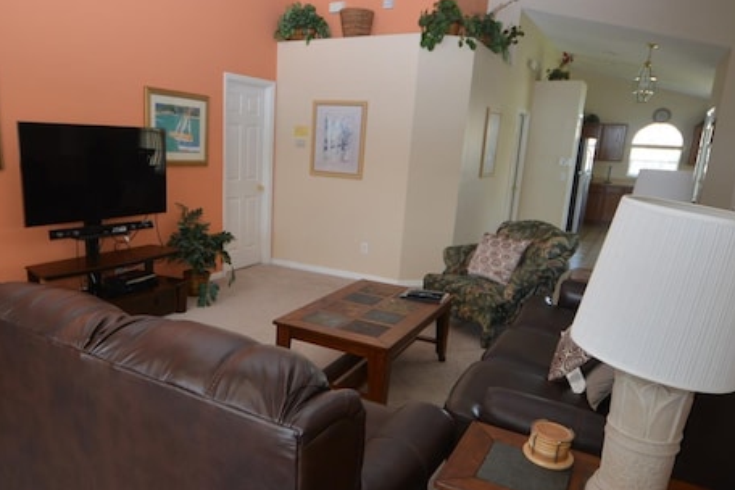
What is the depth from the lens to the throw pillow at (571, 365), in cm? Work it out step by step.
Opposite edges: (570, 328), (553, 381)
Real size across the line of sight ≈ 21.3 cm
Size in pixels = √((570 − 553)² + (381 − 328)²) = 56 px
Focal length ≈ 550 px
Depth = focal length × real size ÷ size in pixels = 550 × 21.3 ÷ 56 = 209.2 cm
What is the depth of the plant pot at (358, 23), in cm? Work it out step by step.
Opposite edges: (339, 19), (374, 19)
Real size across the line of sight ≈ 34.0 cm
Size in pixels = 374 − 339 = 35 px
Depth = focal length × real size ÷ size in pixels = 550 × 34.0 ÷ 35 = 534.3 cm
